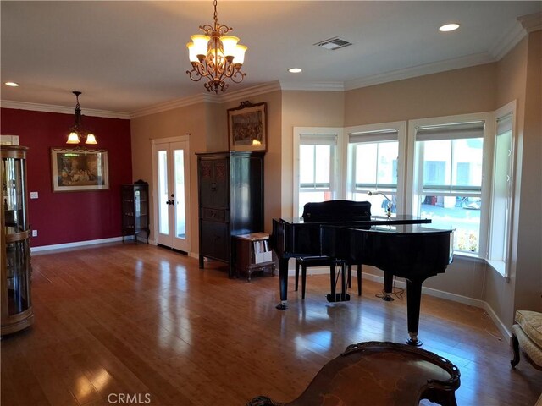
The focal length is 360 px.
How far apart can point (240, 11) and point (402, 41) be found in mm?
1605

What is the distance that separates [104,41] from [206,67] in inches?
59.2

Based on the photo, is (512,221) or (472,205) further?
(472,205)

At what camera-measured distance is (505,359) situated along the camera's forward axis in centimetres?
283

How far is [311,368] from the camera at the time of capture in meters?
2.71

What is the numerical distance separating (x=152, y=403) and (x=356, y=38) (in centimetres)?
334

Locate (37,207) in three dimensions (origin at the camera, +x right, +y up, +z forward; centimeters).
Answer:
(-423, -8, 650)

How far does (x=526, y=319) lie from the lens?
8.64ft

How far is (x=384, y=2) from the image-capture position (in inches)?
101

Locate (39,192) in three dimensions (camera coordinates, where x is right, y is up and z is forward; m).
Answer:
(-4.19, 0.19, 6.49)

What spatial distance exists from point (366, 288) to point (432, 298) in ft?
2.51

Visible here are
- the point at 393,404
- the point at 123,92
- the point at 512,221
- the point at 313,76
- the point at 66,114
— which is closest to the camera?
the point at 393,404

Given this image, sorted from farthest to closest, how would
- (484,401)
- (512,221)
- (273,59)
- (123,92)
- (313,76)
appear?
1. (123,92)
2. (313,76)
3. (273,59)
4. (512,221)
5. (484,401)

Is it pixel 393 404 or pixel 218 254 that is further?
pixel 218 254

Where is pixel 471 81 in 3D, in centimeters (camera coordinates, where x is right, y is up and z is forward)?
(216, 131, 387)

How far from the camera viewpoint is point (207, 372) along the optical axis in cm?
265

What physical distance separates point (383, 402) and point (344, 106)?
4.13 m

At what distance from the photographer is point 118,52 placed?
12.0 ft

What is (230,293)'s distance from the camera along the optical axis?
436 cm

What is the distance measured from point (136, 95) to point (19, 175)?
9.23 feet

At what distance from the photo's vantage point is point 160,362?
2783 mm

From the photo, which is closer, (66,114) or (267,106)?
(267,106)

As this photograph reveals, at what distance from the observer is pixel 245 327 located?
3.41m
